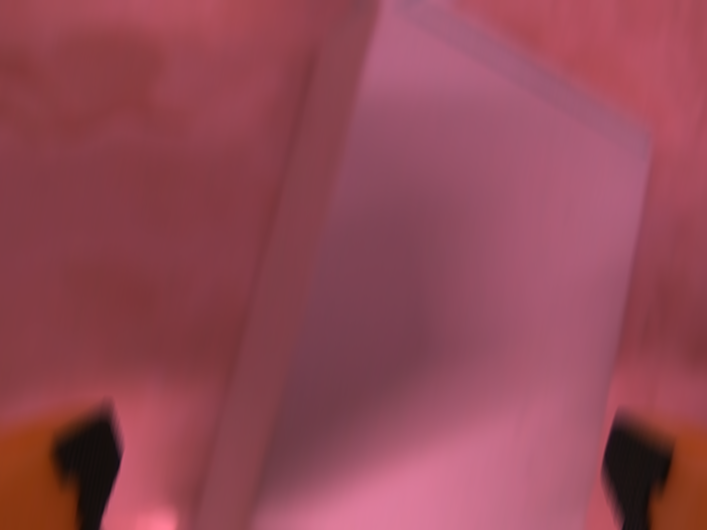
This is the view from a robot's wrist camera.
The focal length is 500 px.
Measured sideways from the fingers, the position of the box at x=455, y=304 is 2.3 cm right.
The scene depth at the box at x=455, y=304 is 12.0 cm.
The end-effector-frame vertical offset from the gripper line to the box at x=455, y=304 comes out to 0.9 cm up.
